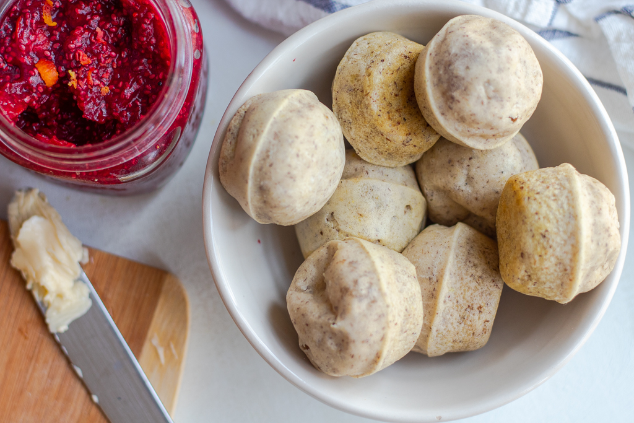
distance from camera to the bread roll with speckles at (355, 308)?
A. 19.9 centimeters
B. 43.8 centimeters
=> A
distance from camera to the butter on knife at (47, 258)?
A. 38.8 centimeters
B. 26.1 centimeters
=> B
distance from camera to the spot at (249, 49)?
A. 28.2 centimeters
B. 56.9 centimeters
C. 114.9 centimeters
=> A
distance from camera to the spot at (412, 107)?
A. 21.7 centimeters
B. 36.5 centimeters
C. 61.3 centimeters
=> A
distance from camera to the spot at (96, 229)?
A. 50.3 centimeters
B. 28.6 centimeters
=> B
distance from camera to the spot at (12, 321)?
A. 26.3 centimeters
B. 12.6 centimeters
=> A
